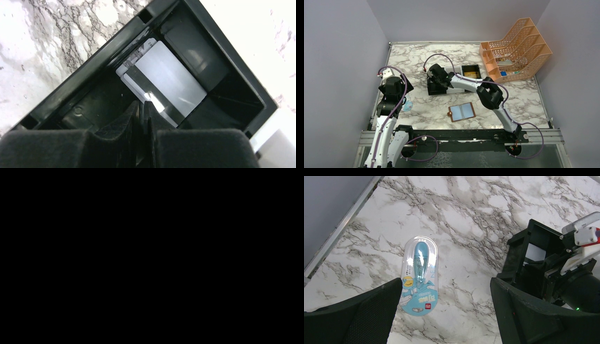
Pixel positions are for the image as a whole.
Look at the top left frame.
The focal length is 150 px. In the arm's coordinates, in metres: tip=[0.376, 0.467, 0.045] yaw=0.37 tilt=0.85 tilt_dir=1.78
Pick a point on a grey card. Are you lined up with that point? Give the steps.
Grey card: pixel (167, 84)
Going straight down, the gripper lands at: (139, 100)
Offset right in the image: about 0.033 m
Offset up in the image: about 0.018 m
Image right, in the arm's axes = (cos(yaw), sin(yaw)) = (cos(0.37), sin(0.37)) = (0.932, 0.362)
Image up, in the arm's axes = (-sin(yaw), cos(yaw)) = (-0.362, 0.932)
Move = offset right * image right + offset up * image up = 0.033 * (0.932, 0.362) + 0.018 * (-0.362, 0.932) = (0.024, 0.029) m
Target = tip + move = (0.376, 0.467) + (0.024, 0.029) = (0.400, 0.496) m
Length of the move = sqrt(0.024^2 + 0.029^2) = 0.038 m
Lined up (within 0.02 m)? 0.038 >= 0.02, so no
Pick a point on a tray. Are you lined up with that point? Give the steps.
Tray: pixel (80, 84)
Going straight down, the gripper lands at: (139, 100)
Offset right in the image: about -0.044 m
Offset up in the image: about 0.021 m
Image right, in the arm's axes = (cos(yaw), sin(yaw)) = (cos(0.37), sin(0.37)) = (0.932, 0.362)
Image up, in the arm's axes = (-sin(yaw), cos(yaw)) = (-0.362, 0.932)
Move = offset right * image right + offset up * image up = -0.044 * (0.932, 0.362) + 0.021 * (-0.362, 0.932) = (-0.049, 0.004) m
Target = tip + move = (0.376, 0.467) + (-0.049, 0.004) = (0.327, 0.471) m
Length of the move = sqrt((-0.049)^2 + 0.004^2) = 0.049 m
Lined up (within 0.02 m)? 0.049 >= 0.02, so no
